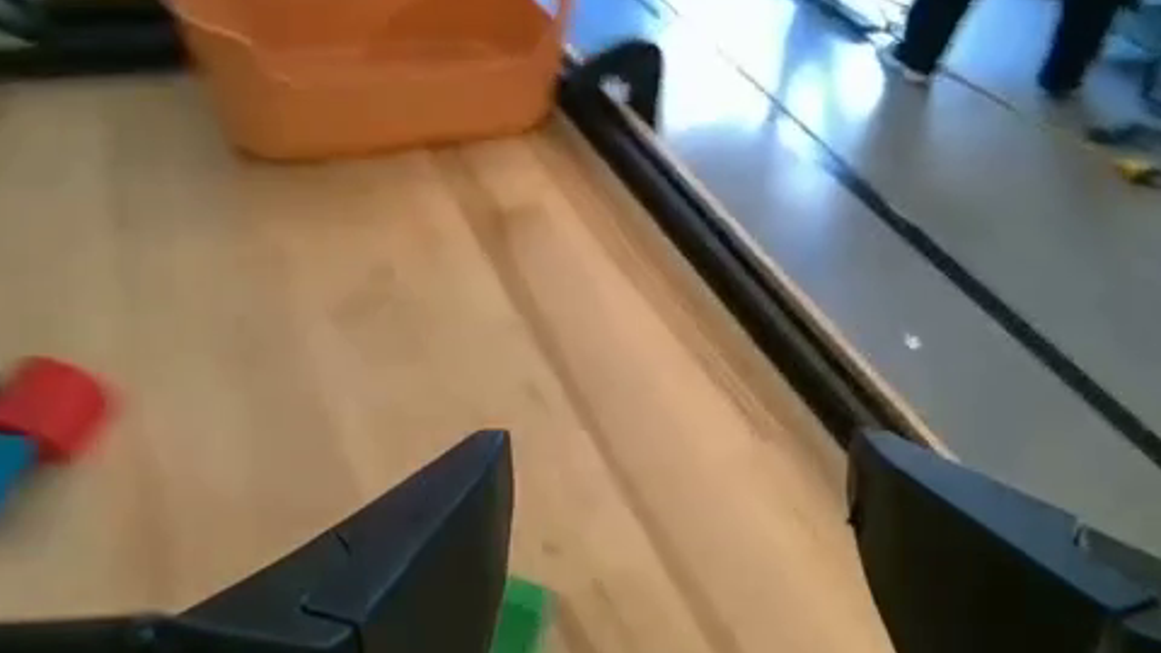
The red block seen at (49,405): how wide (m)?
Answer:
0.034 m
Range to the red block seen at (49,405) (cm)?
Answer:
26.6 cm
